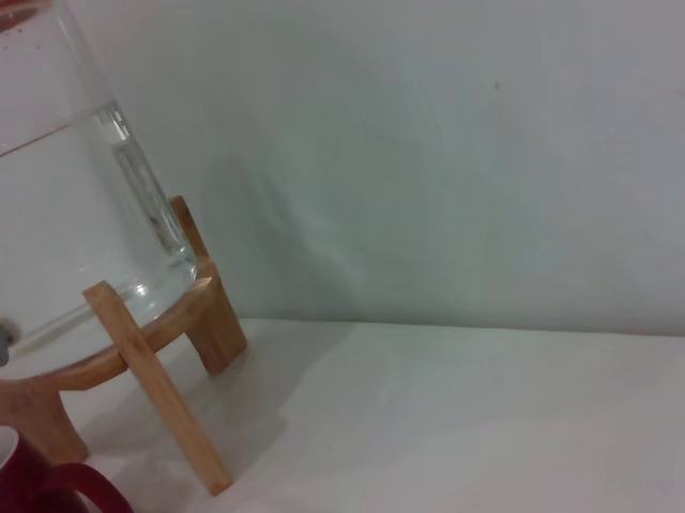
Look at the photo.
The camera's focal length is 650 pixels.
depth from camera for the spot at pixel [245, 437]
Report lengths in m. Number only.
0.445

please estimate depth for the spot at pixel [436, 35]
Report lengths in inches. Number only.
14.9

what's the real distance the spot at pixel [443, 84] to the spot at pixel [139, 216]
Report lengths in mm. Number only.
199

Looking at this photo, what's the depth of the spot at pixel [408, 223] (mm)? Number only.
459

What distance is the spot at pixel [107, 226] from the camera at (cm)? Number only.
37.7

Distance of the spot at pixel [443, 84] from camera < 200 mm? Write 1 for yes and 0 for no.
0

